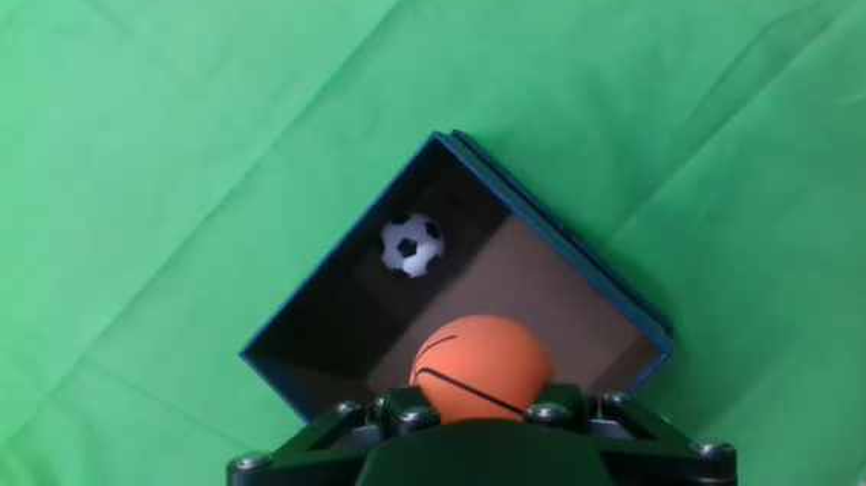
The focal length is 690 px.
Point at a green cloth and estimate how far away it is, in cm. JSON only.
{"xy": [715, 83], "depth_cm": 36.9}
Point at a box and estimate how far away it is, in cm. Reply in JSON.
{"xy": [517, 271], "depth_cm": 38.4}
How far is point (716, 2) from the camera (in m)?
0.37
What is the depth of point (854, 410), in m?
0.36
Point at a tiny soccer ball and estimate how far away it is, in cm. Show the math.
Position in the image: (413, 242)
Opposite edges: (412, 214), (412, 277)
Size in the image = 277 - 214 = 63 px
Real size ≈ 3.3 cm
Distance from the camera = focal length × real size / size in the image = 690 × 3.3 / 63 = 36.1 cm
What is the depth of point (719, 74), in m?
0.37
